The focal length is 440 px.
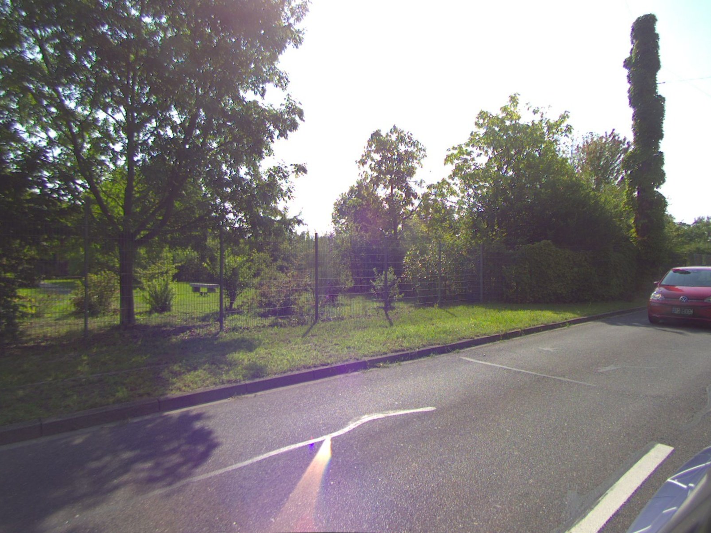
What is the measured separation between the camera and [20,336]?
27.0 feet

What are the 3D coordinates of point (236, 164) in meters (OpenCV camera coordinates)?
(-3.02, -2.48, 10.94)

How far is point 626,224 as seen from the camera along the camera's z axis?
1929 cm

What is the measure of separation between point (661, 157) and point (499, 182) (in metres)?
6.17

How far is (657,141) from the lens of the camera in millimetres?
18764

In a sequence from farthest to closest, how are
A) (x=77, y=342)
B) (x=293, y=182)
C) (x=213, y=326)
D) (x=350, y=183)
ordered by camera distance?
(x=350, y=183)
(x=293, y=182)
(x=213, y=326)
(x=77, y=342)

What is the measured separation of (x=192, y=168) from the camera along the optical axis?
7.63 meters

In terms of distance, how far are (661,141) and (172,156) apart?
64.0 feet

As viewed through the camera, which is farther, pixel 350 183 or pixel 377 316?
pixel 350 183

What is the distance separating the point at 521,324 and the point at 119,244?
8946 mm

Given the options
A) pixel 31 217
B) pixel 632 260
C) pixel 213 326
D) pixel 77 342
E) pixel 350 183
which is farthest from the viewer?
pixel 350 183

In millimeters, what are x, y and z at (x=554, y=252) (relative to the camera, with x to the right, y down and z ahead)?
(7138, -505, 16421)

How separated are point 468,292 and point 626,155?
9226mm

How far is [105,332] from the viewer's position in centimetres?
883

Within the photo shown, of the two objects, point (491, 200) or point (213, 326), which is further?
point (491, 200)

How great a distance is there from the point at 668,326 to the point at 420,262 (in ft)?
25.8

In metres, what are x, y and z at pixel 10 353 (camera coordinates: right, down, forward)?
(-5.59, 1.36, 6.81)

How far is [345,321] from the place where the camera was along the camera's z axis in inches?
407

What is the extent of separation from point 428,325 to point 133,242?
21.1ft

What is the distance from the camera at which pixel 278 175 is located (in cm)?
983

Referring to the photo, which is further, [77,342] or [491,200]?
[491,200]

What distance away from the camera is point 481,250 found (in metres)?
17.1

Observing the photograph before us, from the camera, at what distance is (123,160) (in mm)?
8224
